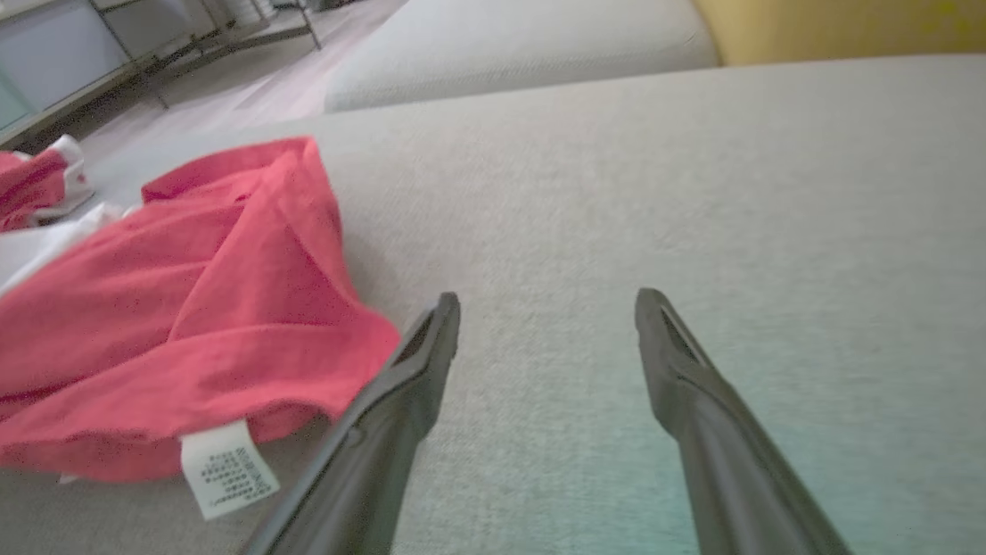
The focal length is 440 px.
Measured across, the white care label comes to 2.4 centimetres.
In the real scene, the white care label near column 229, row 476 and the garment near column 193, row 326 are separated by 6.0 centimetres, point to point.
